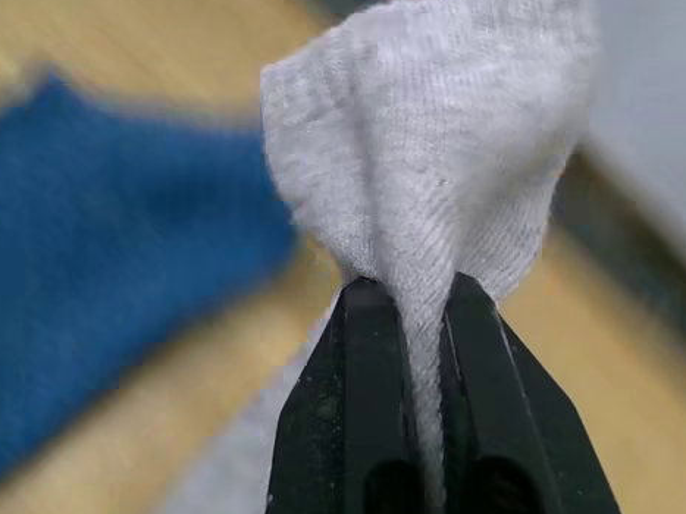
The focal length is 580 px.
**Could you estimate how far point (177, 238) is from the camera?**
17.7cm or so.

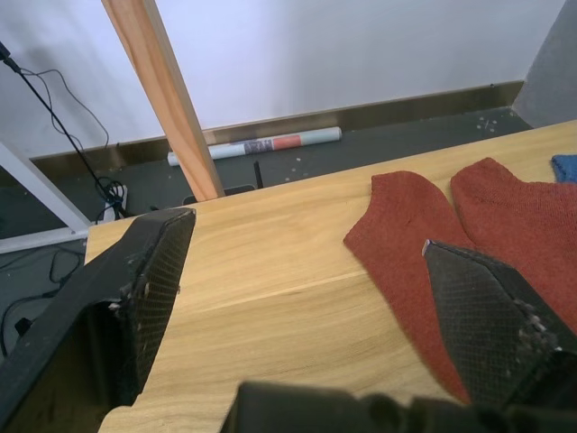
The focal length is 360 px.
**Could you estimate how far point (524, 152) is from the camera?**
32.5cm or so.

